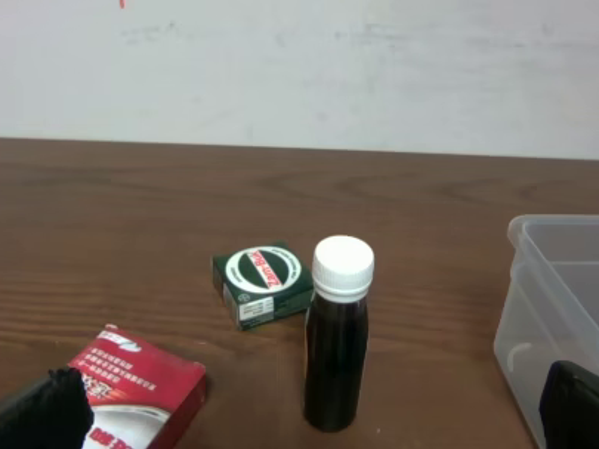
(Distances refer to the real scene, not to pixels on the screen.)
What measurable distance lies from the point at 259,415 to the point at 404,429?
85mm

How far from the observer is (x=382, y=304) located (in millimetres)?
372

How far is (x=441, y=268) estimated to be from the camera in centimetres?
41.4

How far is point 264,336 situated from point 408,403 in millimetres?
107

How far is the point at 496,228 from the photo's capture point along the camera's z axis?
475mm

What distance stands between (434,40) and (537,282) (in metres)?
0.379

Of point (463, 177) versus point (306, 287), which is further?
point (463, 177)

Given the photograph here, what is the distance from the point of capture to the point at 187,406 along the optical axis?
263 mm

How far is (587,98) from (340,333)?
0.519 m

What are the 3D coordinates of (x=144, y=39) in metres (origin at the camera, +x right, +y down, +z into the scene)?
(-0.179, -0.214, 0.552)

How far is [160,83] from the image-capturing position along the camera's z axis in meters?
0.579

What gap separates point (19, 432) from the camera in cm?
7.4

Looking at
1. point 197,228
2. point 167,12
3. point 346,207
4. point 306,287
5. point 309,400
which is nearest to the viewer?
point 309,400

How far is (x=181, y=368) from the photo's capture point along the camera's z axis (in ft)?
0.884

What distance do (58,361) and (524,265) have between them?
0.968ft

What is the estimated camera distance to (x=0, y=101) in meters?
0.594

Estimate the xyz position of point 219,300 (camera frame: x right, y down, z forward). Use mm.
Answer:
(-61, 58, 368)

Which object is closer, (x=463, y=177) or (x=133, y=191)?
(x=133, y=191)

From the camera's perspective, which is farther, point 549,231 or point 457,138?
point 457,138

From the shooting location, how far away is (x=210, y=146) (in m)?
0.616

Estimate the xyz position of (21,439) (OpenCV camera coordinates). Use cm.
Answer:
(-4.3, 3.4, 7.5)

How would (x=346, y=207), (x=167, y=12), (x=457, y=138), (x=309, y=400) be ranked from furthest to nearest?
(x=457, y=138)
(x=167, y=12)
(x=346, y=207)
(x=309, y=400)

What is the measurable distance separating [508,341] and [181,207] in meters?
0.323
